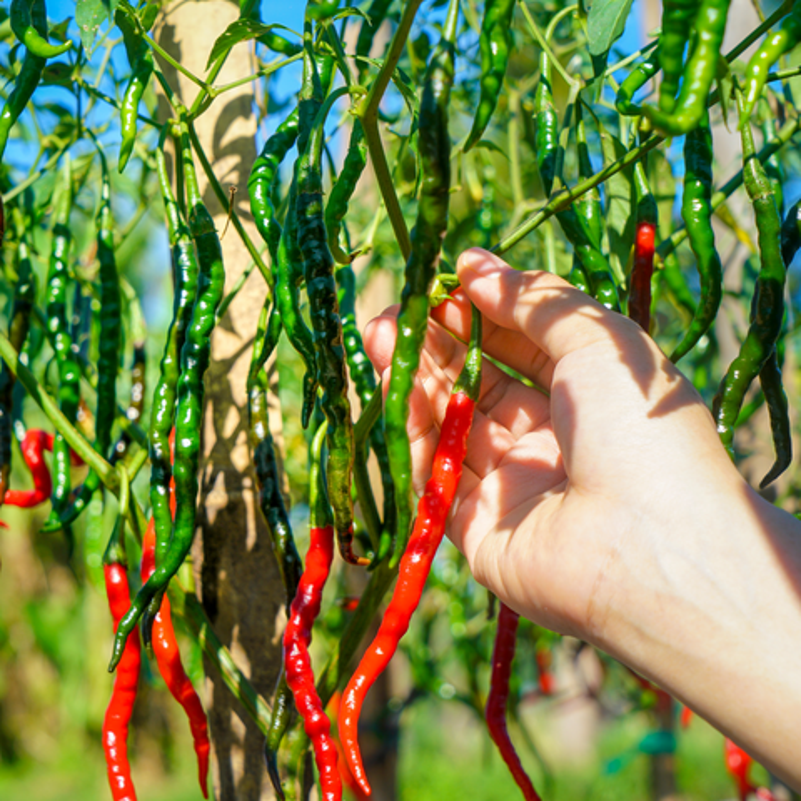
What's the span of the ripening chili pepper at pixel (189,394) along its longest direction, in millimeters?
Estimated 171 mm.

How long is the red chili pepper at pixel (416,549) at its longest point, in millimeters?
around 149 mm

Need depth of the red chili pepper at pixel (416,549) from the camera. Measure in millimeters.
Somewhere near 350 mm.

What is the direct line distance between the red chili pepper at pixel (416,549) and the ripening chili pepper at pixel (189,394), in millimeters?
~84 mm

